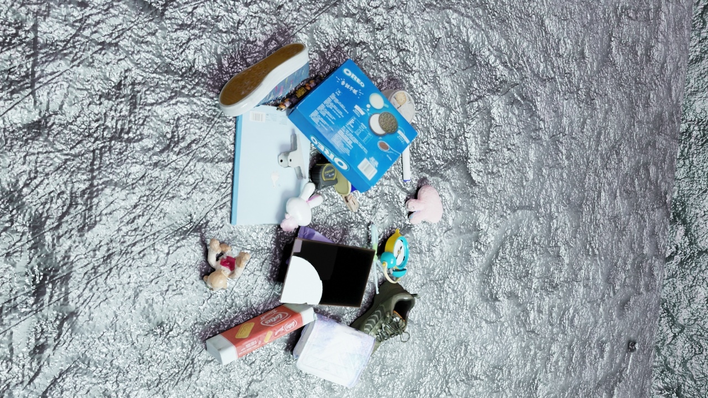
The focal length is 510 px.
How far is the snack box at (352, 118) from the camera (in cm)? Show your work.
Edges: (318, 85), (391, 166)
Actual span across the view ~ 24.2 cm
Span in the image = sqrt((391 - 318)**2 + (166 - 85)**2) = 109 px
Distance from the camera = focal length * actual span / span in the image = 510 * 24.2 / 109 = 113.2 cm
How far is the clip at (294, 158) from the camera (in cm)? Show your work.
Edges: (294, 133), (303, 178)
Actual span across the view ~ 10.0 cm
Span in the image = sqrt((303 - 294)**2 + (178 - 133)**2) = 46 px
Distance from the camera = focal length * actual span / span in the image = 510 * 10.0 / 46 = 110.9 cm
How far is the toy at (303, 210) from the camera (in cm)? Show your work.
Edges: (314, 183), (286, 231)
Actual span across the view ~ 12.2 cm
Span in the image = sqrt((314 - 286)**2 + (231 - 183)**2) = 56 px
Distance from the camera = focal length * actual span / span in the image = 510 * 12.2 / 56 = 111.1 cm
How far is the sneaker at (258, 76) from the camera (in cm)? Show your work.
Edges: (220, 107), (308, 54)
Actual span across the view ~ 20.9 cm
Span in the image = sqrt((308 - 220)**2 + (107 - 54)**2) = 103 px
Distance from the camera = focal length * actual span / span in the image = 510 * 20.9 / 103 = 103.5 cm
